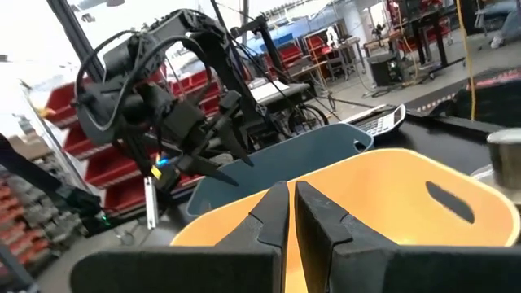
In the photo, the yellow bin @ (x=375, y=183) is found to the right of the gripper.
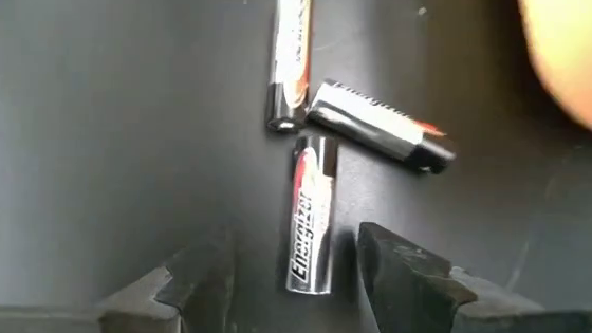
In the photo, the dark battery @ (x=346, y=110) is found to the right of the gripper.
